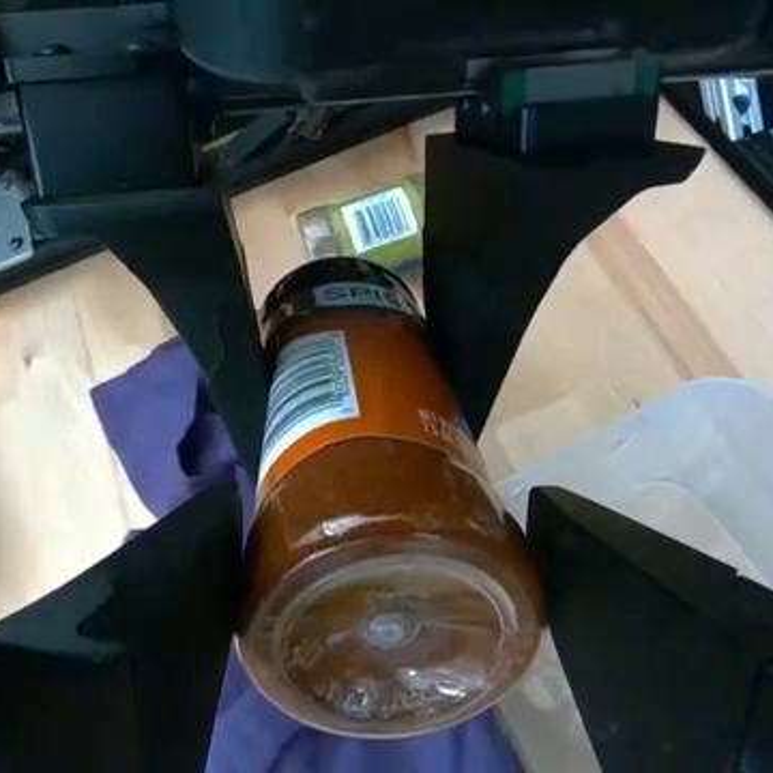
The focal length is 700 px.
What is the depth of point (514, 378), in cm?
34.5
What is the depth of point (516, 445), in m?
0.330
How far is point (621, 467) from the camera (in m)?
0.312
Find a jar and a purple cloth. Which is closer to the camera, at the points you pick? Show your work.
Jar: at (391, 619), depth ≈ 9.2 cm
Purple cloth: at (162, 421), depth ≈ 31.8 cm
Comparison: 9.2 < 31.8
Closer: jar
